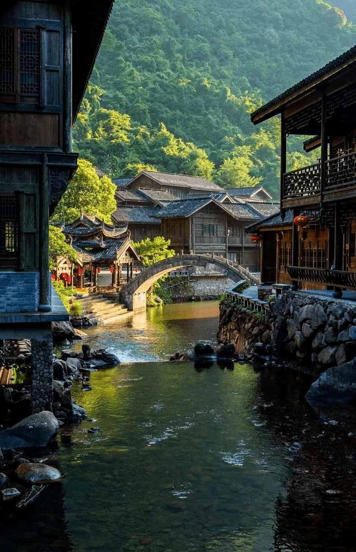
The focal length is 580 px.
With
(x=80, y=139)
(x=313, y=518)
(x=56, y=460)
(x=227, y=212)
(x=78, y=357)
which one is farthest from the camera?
(x=80, y=139)

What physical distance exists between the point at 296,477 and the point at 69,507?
4.15 metres

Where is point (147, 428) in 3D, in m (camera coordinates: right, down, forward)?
(-0.71, 3.60, 13.72)

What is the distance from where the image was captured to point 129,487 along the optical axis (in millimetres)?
10523

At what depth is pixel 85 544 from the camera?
28.5 ft

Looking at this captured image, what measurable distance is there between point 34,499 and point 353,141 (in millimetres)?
16988

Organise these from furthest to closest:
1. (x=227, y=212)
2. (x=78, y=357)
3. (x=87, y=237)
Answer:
(x=227, y=212)
(x=87, y=237)
(x=78, y=357)

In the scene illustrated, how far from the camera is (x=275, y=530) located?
355 inches

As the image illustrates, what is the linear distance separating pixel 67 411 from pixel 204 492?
5.06 metres

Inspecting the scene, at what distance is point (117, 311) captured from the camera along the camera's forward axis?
127ft

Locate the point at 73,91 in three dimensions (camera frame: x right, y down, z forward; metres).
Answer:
(-3.36, -5.95, 18.83)

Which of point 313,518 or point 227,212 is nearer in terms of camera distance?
point 313,518

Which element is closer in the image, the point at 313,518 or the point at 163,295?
the point at 313,518

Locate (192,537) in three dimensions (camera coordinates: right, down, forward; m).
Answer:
(0.23, 3.96, 8.84)

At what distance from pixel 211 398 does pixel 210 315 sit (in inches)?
930

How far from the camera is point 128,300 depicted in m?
40.6

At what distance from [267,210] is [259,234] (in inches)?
966

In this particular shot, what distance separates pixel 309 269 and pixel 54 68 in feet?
36.1

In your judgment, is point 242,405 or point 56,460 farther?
point 242,405

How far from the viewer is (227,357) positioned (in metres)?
22.7

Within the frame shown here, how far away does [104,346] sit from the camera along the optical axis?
89.4 feet

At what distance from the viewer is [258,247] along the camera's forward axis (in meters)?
54.4

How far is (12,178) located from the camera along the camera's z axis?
12789mm
